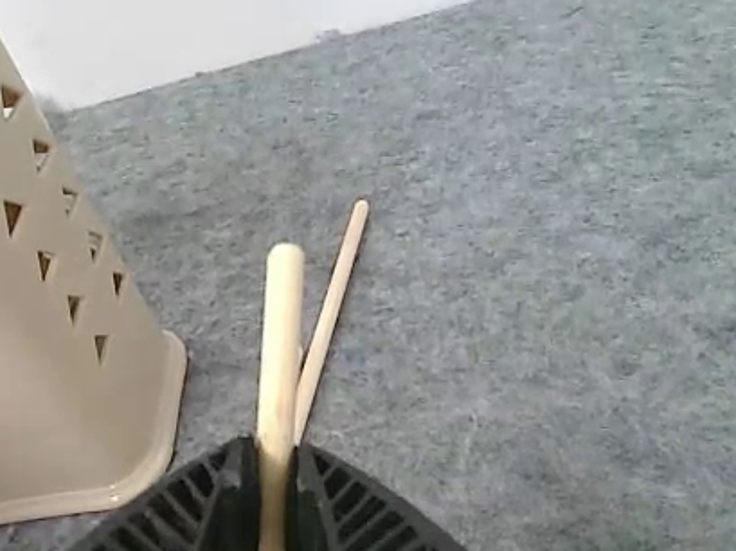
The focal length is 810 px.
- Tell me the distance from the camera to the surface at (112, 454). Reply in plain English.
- The range from the camera to the surface at (112, 454) is 23.6 centimetres.
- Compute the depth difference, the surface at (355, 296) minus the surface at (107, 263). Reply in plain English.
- Along the optical axis, the surface at (355, 296) lies beyond the surface at (107, 263) by 4.6 centimetres.
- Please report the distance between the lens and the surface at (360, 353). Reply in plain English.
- By my estimate, the surface at (360, 353) is 26.6 centimetres from the camera.
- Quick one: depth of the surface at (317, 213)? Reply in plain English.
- The image puts the surface at (317, 213) at a depth of 32.5 centimetres.
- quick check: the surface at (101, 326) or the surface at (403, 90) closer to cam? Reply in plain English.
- Between the surface at (101, 326) and the surface at (403, 90), the one more in the foreground is the surface at (101, 326).
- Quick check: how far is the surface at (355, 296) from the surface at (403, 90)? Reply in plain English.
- The 3D distance between the surface at (355, 296) and the surface at (403, 90) comes to 13.0 centimetres.
